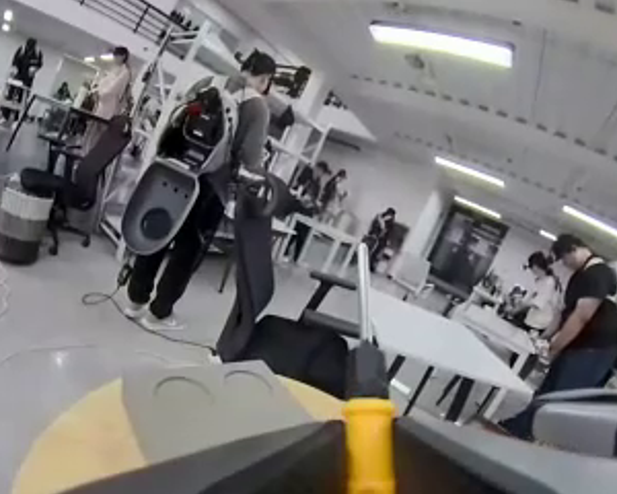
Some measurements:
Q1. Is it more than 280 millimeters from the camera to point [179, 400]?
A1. Yes.

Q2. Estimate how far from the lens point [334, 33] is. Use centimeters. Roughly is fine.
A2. 321 centimeters.

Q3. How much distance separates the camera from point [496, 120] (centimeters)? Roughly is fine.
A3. 315 centimeters.

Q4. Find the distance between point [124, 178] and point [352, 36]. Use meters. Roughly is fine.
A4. 2.77 meters.

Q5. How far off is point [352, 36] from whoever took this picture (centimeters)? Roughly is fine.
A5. 310 centimeters.

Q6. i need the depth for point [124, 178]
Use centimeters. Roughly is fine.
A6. 276 centimeters.

